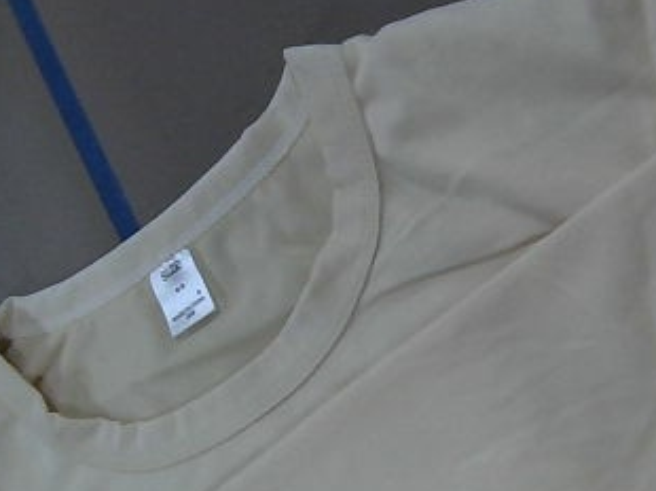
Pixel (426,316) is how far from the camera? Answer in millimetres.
307 mm.
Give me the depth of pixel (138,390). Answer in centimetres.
36.6 cm.
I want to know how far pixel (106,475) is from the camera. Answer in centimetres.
37.3 cm.
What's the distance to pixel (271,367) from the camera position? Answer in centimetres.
33.7 cm.
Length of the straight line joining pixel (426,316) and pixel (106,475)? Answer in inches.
5.7 in.
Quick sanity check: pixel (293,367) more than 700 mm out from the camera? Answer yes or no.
No.
